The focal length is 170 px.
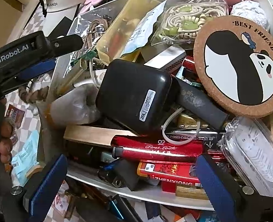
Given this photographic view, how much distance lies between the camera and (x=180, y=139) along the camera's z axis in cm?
13.7

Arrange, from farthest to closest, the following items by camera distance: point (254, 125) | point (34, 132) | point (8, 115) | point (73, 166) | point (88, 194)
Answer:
1. point (8, 115)
2. point (34, 132)
3. point (88, 194)
4. point (73, 166)
5. point (254, 125)

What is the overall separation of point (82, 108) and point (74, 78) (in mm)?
66

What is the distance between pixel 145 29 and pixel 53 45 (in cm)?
10.5

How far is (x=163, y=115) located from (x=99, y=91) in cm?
7.2

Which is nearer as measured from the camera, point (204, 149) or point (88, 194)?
point (204, 149)

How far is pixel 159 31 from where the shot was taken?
0.165 meters

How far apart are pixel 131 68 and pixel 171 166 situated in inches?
3.66

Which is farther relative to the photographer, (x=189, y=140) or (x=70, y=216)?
(x=70, y=216)

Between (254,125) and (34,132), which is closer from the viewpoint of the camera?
(254,125)

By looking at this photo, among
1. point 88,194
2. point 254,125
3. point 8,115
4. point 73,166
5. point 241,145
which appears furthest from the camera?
point 8,115

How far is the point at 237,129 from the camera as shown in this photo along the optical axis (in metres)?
0.108

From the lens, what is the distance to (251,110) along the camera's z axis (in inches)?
4.39

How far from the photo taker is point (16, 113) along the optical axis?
1.397 feet

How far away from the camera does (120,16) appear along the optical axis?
7.96 inches

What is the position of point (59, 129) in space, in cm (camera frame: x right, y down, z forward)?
(-10.5, 2.5, 21.4)

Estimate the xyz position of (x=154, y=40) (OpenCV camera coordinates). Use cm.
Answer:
(1.8, -7.1, 16.2)

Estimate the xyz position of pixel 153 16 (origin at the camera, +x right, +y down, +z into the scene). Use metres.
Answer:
(0.022, -0.116, 0.186)

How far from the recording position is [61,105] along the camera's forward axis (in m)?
0.185

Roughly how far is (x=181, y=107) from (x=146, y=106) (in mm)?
36

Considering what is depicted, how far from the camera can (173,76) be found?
0.442ft

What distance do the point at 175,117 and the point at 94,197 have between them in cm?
20.9

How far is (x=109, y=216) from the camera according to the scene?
217 mm
